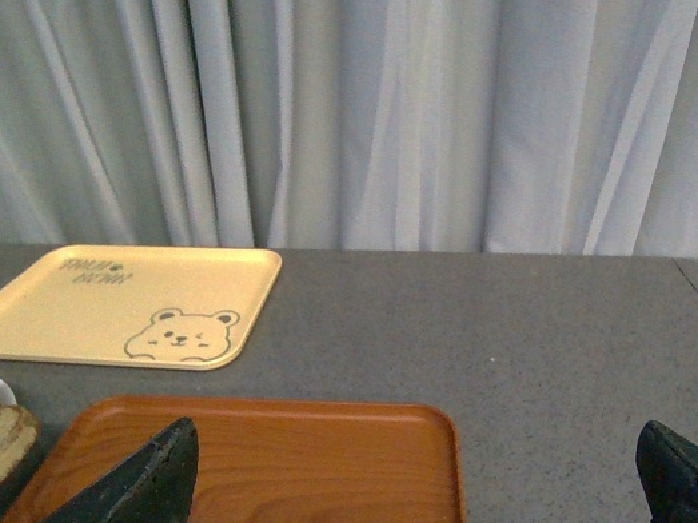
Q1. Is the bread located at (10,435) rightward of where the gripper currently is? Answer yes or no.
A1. No

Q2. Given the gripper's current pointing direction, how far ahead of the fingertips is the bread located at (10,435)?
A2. Around 18 cm

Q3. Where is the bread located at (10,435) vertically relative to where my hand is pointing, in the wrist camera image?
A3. Down 17 cm

